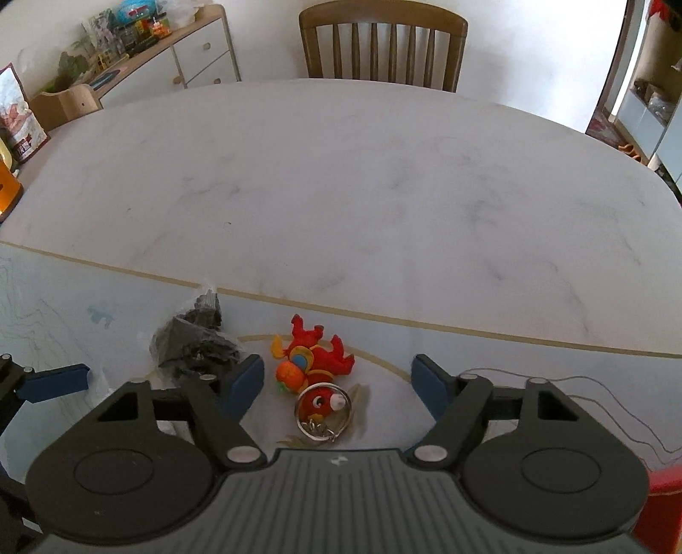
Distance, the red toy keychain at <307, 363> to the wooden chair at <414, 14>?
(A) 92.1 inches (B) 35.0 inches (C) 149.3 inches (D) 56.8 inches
(B) 35.0 inches
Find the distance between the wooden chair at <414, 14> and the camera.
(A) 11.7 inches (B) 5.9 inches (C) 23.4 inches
(C) 23.4 inches
